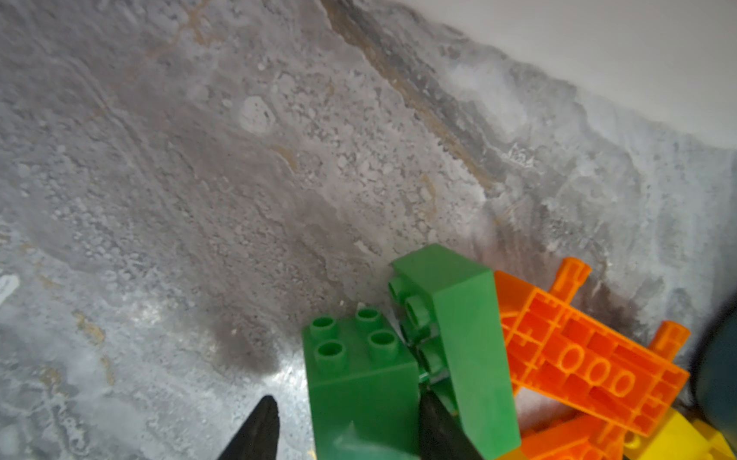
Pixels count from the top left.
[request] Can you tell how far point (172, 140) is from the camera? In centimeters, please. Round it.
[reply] ~8 cm
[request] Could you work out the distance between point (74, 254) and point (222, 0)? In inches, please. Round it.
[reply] ~3 in
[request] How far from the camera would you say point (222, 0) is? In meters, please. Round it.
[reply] ~0.08 m
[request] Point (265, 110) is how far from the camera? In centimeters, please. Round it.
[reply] ~9 cm
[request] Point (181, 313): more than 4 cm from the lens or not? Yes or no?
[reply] yes
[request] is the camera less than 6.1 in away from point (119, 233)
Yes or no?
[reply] yes
